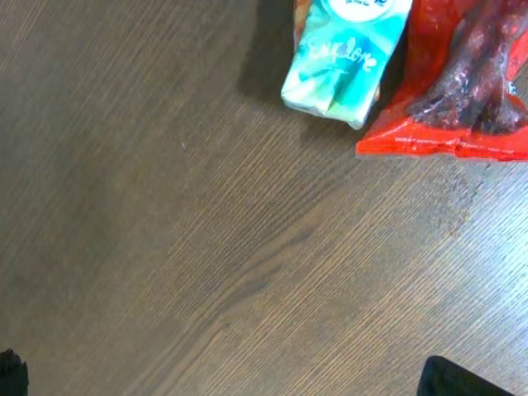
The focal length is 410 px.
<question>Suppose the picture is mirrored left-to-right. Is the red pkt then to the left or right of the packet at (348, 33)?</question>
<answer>left</answer>
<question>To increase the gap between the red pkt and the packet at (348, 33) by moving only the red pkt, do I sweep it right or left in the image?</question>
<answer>right</answer>
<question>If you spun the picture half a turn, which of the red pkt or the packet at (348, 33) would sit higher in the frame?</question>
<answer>the red pkt</answer>
